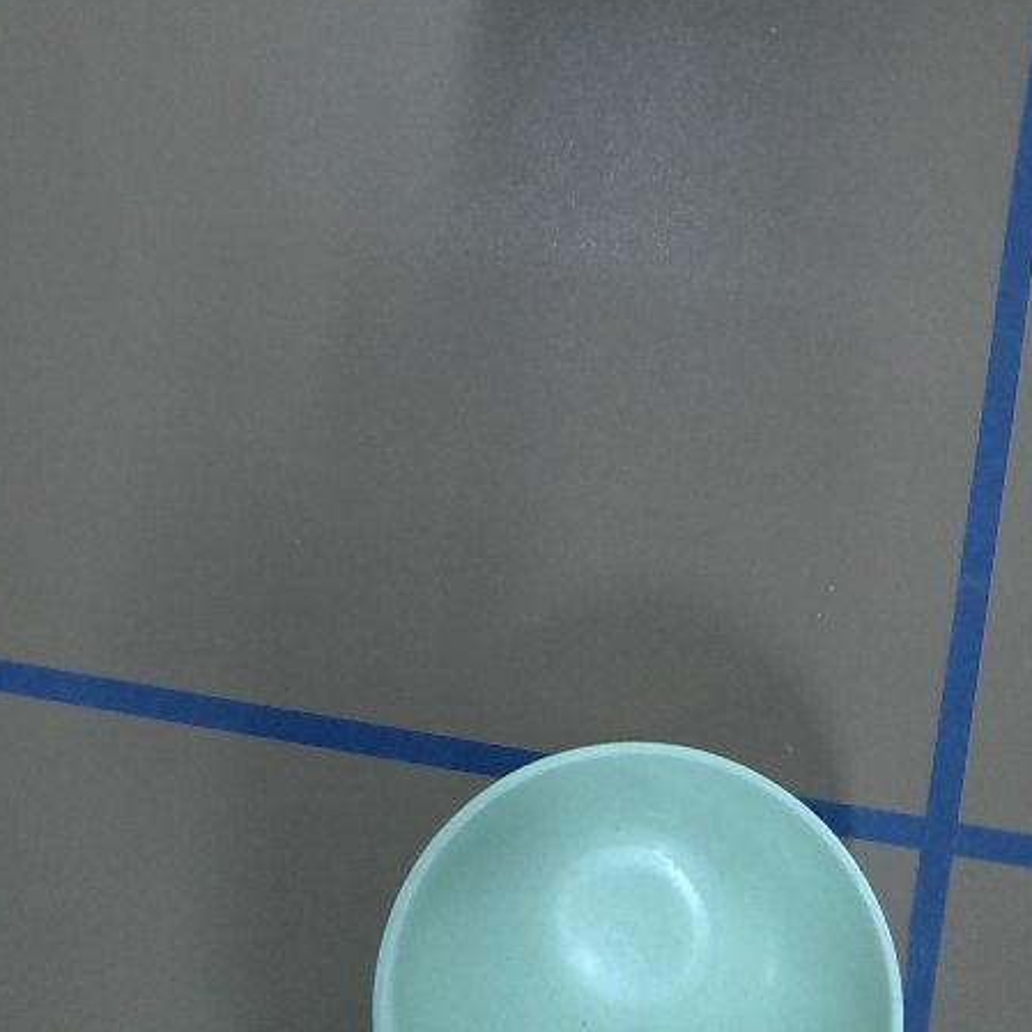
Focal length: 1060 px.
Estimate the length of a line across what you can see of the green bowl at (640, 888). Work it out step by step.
Real size ≈ 12.0 cm
Edge pixels: (403, 889), (869, 889)
Size in pixels = 869 - 403 = 466 px
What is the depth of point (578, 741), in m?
0.332
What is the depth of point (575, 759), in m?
0.276
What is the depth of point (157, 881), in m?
0.329
